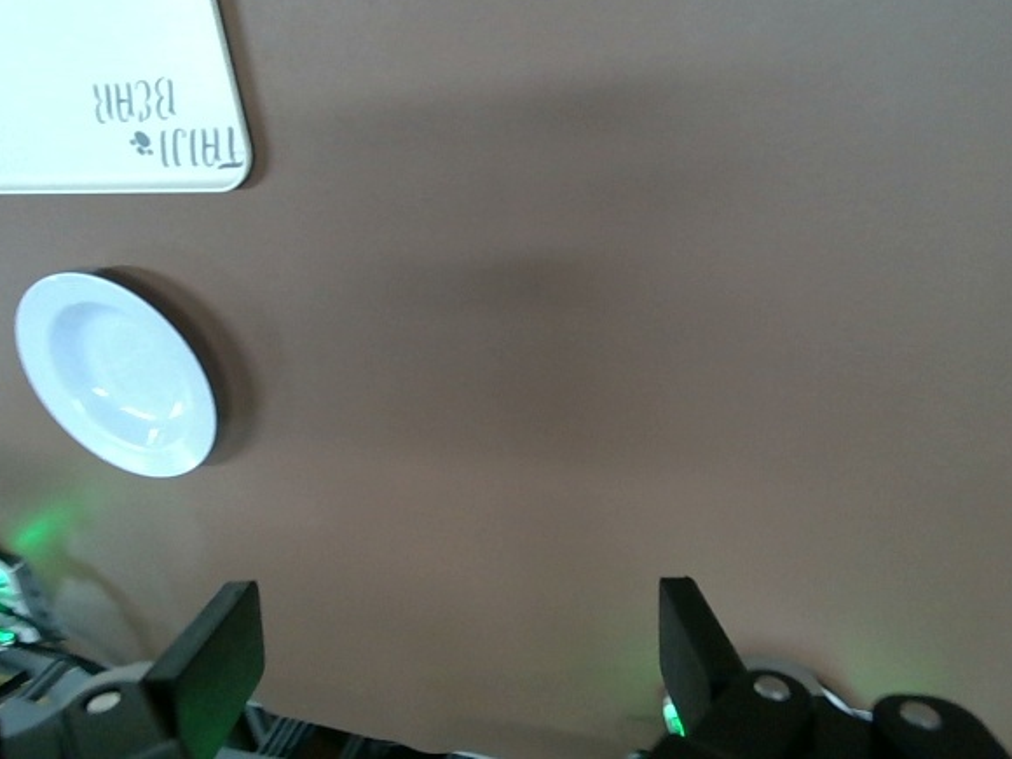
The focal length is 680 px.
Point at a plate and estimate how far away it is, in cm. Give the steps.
Position in the image: (109, 365)
Edge pixels: (30, 289), (201, 460)
Apparent size = √((201 − 30)² + (460 − 289)²) = 242 px
Physical size ≈ 22.0 cm
Distance from the camera = focal length × physical size ÷ apparent size = 680 × 22.0 ÷ 242 = 61.8 cm
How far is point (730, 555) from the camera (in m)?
0.553
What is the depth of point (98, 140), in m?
0.553
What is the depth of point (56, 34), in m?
0.519
